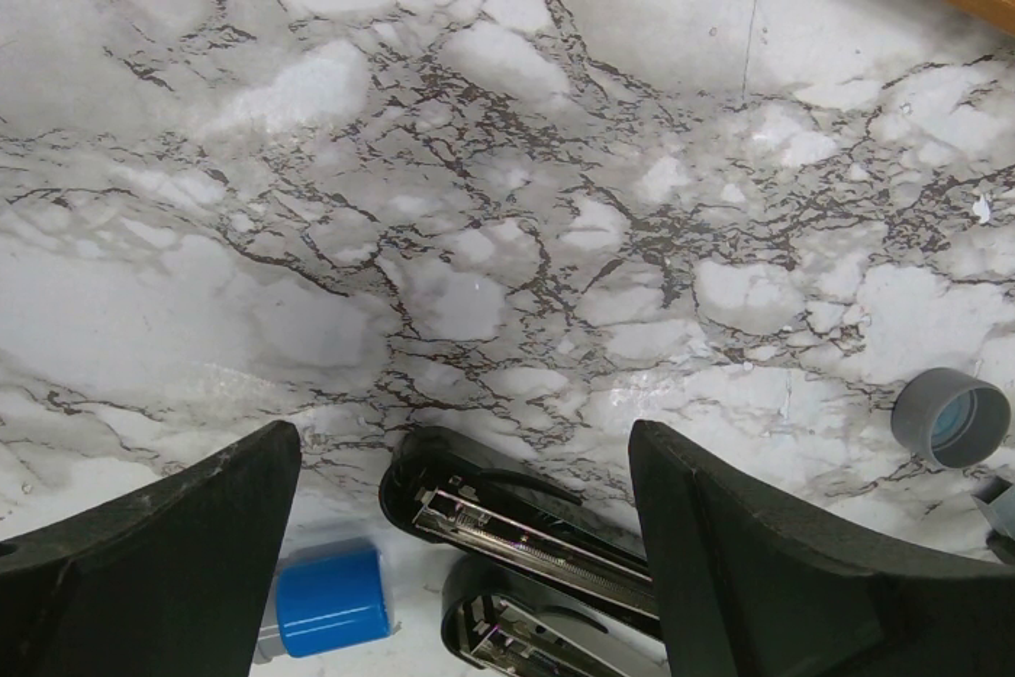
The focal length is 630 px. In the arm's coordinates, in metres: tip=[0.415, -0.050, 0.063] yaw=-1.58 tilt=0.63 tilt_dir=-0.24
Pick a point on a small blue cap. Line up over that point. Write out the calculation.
Small blue cap: at (331, 593)
Spot straight below the gripper: (447, 377)
Error right in the picture ≈ -0.037 m
Error up in the picture ≈ -0.061 m
Picture right, in the arm's axes = (cos(yaw), sin(yaw)) = (cos(-1.58), sin(-1.58)) = (-0.009, -1.000)
Picture up, in the arm's axes = (-sin(yaw), cos(yaw)) = (1.000, -0.009)
Move = error right × picture right + error up × picture up = -0.037 × (-0.009, -1.000) + (-0.061) × (1.000, -0.009) = (-0.061, 0.038) m
Target = tip + move = (0.415, -0.050) + (-0.061, 0.038) = (0.354, -0.012) m
Distance to move = √((-0.061)² + 0.038²) = 0.072 m
Lined up already (within 0.02 m)? 0.072 ≥ 0.02, so no
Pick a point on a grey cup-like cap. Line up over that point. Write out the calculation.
Grey cup-like cap: at (950, 409)
Spot straight below the gripper: (447, 377)
Error right in the picture ≈ 0.179 m
Error up in the picture ≈ -0.019 m
Picture right, in the arm's axes = (cos(yaw), sin(yaw)) = (cos(-1.58), sin(-1.58)) = (-0.009, -1.000)
Picture up, in the arm's axes = (-sin(yaw), cos(yaw)) = (1.000, -0.009)
Move = error right × picture right + error up × picture up = 0.179 × (-0.009, -1.000) + (-0.019) × (1.000, -0.009) = (-0.021, -0.179) m
Target = tip + move = (0.415, -0.050) + (-0.021, -0.179) = (0.394, -0.229) m
Distance to move = √((-0.021)² + (-0.179)²) = 0.180 m
Lined up already (within 0.02 m)? 0.180 ≥ 0.02, so no
